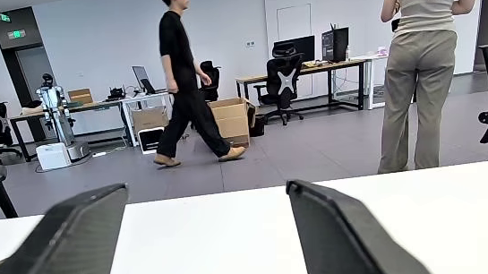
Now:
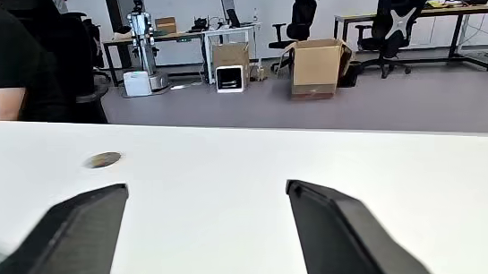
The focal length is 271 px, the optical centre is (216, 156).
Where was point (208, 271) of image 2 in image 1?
out of view
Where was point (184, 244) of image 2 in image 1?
out of view
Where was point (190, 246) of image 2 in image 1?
out of view
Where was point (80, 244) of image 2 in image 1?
on the gripper
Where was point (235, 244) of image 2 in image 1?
out of view
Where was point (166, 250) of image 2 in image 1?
out of view
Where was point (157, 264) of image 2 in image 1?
out of view
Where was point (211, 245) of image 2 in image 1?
out of view
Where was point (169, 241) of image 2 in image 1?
out of view
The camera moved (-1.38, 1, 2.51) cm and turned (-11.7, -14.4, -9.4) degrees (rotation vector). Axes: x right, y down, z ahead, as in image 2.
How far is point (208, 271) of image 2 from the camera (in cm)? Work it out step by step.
Match in image 1: out of view, so can't triangulate
Depth by eye ≈ 20.2 cm
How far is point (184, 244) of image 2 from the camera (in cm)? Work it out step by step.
Match in image 1: out of view, so can't triangulate
Depth by eye ≈ 23.0 cm
